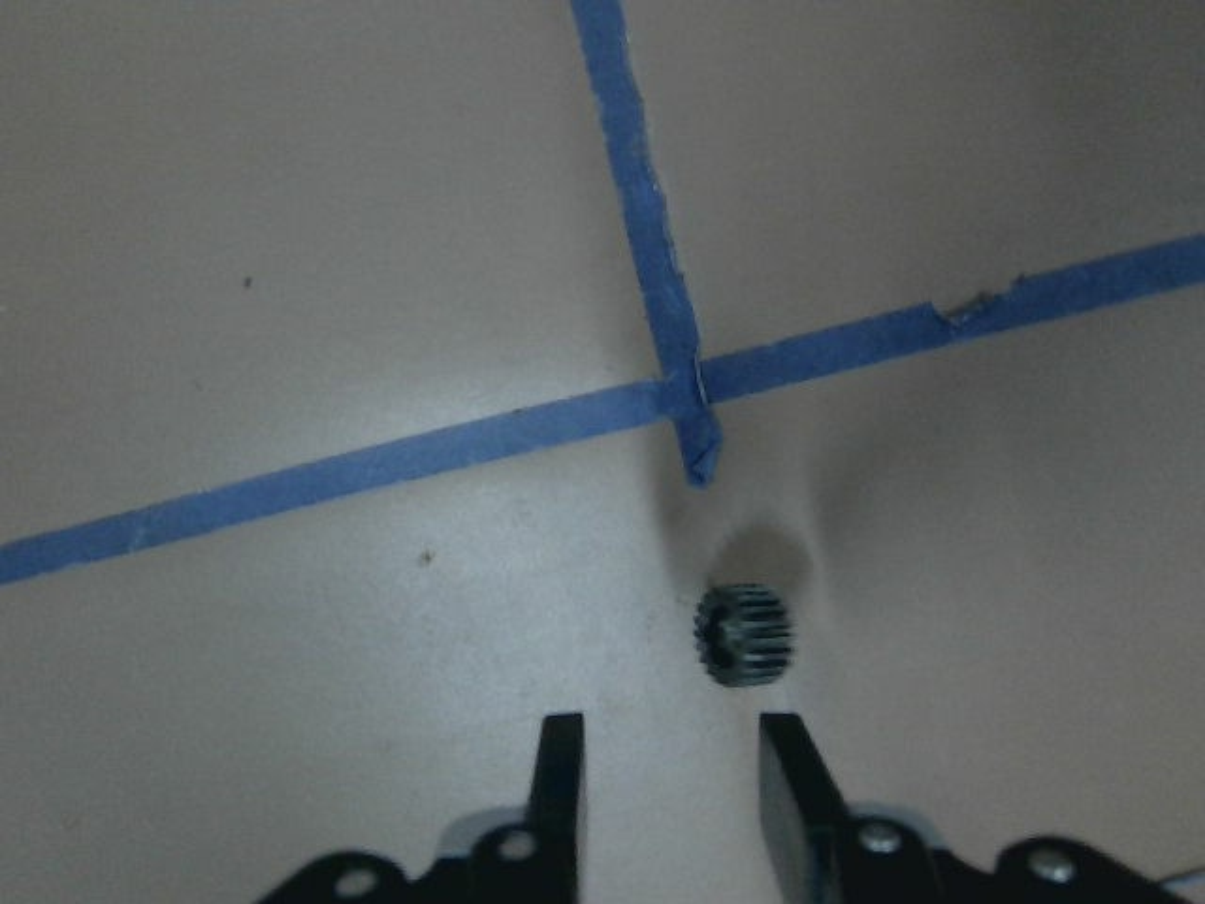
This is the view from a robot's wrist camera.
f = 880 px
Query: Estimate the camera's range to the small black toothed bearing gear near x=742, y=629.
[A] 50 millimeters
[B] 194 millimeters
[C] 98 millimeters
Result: B
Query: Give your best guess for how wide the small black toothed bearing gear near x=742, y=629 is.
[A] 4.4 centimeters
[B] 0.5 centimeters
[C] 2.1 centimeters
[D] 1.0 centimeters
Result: C
